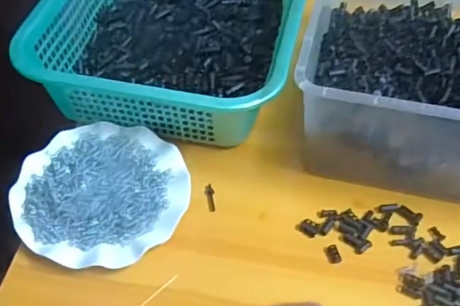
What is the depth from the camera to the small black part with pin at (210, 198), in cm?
55.8
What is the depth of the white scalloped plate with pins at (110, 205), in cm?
54.2
